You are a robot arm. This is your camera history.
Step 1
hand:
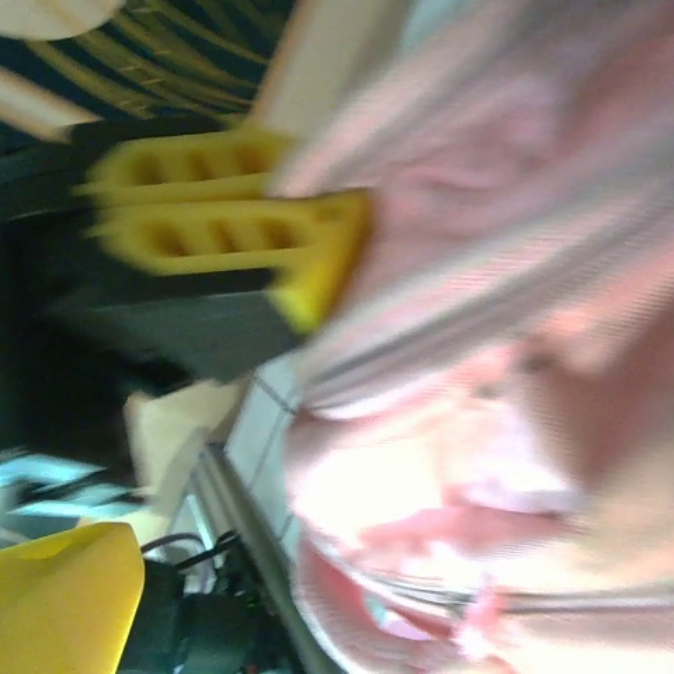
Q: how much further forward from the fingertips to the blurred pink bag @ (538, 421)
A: 0.8 inches more.
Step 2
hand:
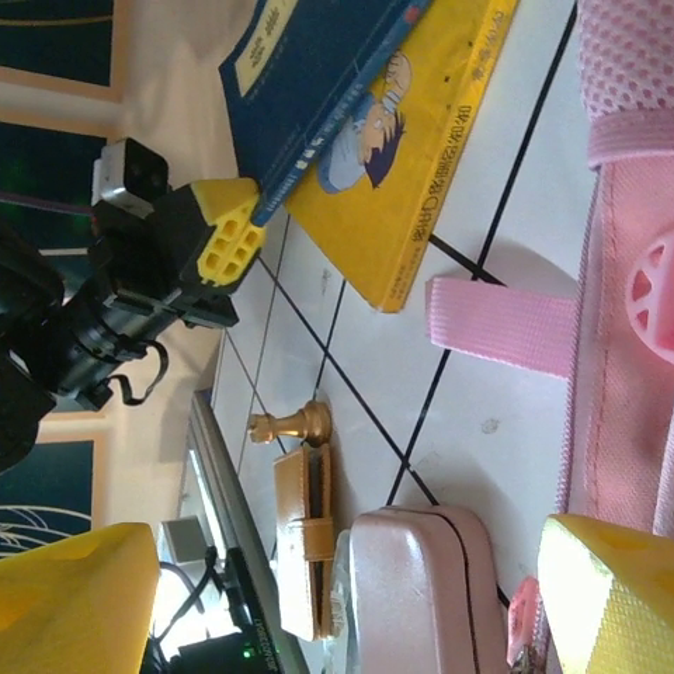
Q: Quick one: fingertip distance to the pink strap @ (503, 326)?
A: The fingertips are 4.8 inches from the pink strap @ (503, 326).
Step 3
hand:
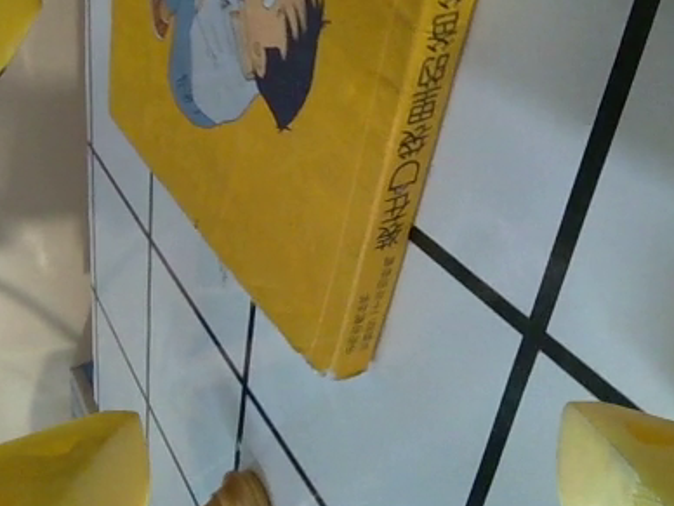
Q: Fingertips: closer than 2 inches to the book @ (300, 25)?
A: Nope.
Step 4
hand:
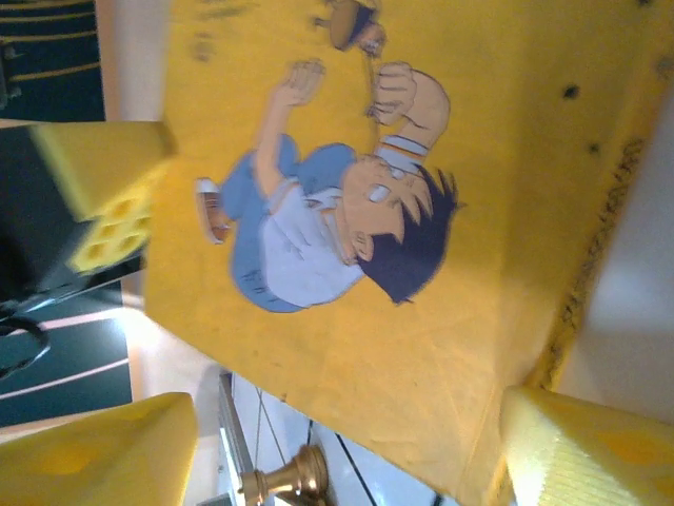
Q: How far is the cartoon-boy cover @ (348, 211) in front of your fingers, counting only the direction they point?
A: 1.7 inches in the pointing direction.
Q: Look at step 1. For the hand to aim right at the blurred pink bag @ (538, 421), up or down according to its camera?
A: It has to go up to point at the blurred pink bag @ (538, 421).
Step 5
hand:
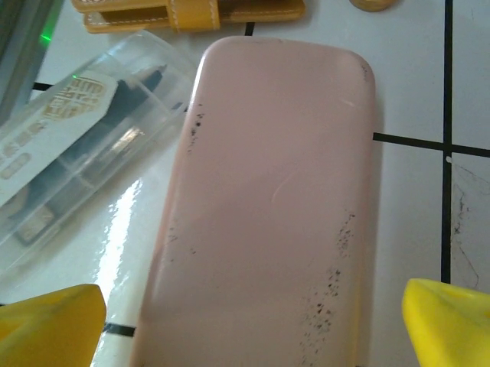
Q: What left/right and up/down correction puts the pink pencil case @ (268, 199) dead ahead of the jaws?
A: Needs 0.2 inches right and 0.8 inches up to point at the pink pencil case @ (268, 199).
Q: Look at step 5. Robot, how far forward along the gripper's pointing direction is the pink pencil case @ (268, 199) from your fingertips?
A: 1.1 inches from the fingertips.
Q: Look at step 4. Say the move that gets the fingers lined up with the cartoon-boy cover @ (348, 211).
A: The move is 0.0 inches right and 1.3 inches up.
